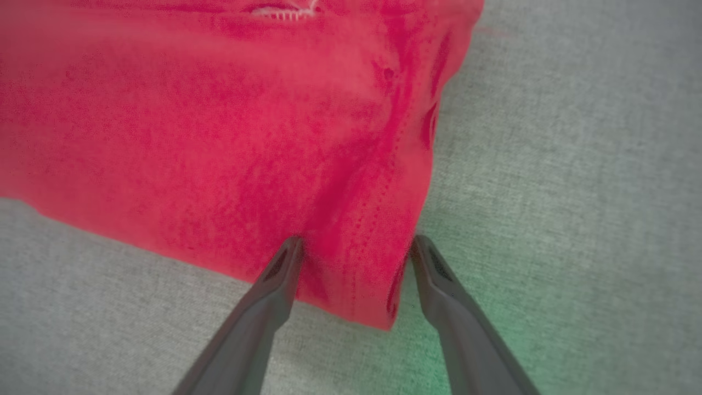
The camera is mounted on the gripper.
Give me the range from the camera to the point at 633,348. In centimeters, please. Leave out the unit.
9.3
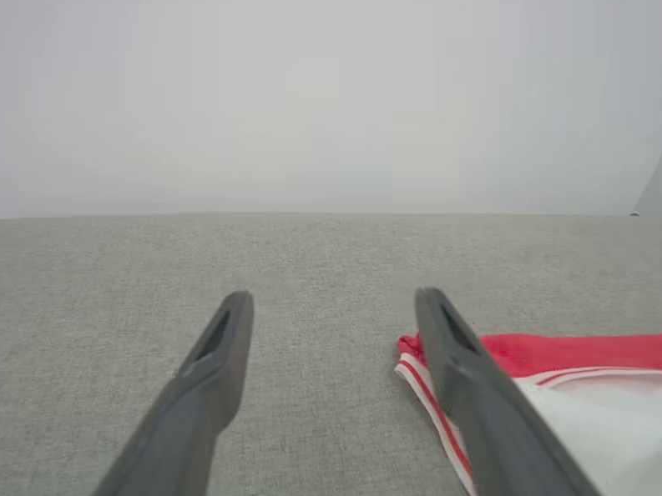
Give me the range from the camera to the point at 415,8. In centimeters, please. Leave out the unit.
48.3
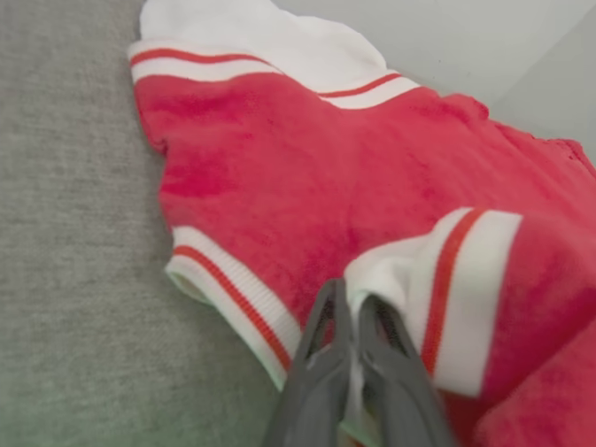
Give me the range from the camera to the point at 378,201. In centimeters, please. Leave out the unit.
16.6
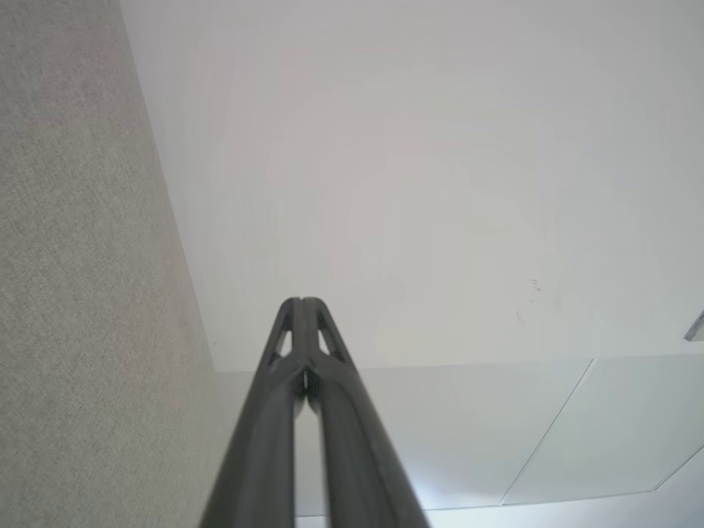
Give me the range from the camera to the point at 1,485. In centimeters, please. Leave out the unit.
14.8
